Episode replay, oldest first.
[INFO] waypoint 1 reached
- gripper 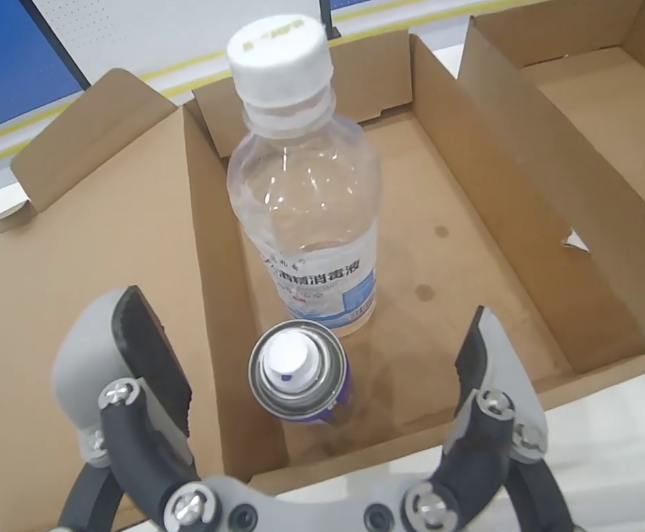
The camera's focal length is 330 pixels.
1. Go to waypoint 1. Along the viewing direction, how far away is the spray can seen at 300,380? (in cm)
12.2 cm
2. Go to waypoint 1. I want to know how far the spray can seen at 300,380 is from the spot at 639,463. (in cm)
21.9 cm
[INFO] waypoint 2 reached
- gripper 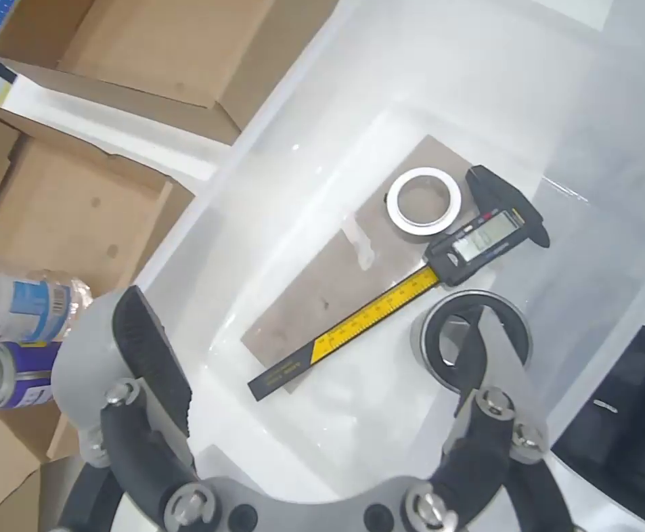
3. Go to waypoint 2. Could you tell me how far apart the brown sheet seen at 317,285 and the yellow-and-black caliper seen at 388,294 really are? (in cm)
5.3 cm
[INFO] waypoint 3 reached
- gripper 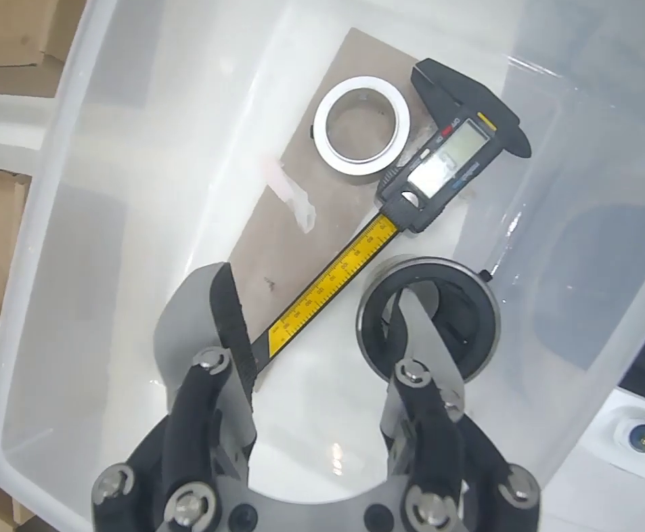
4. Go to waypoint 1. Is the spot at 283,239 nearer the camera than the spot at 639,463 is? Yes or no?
yes
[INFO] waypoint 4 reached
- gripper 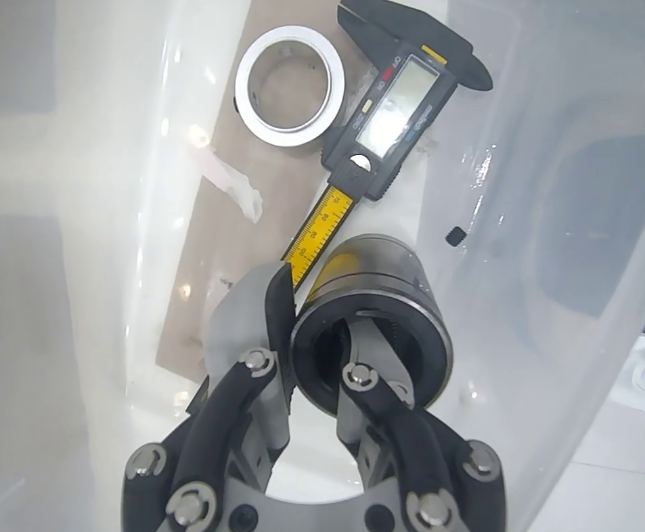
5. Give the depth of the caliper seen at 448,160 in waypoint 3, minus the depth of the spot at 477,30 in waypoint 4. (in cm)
2.7 cm
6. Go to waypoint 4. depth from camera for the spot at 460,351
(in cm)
16.0 cm
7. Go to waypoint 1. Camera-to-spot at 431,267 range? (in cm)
25.4 cm
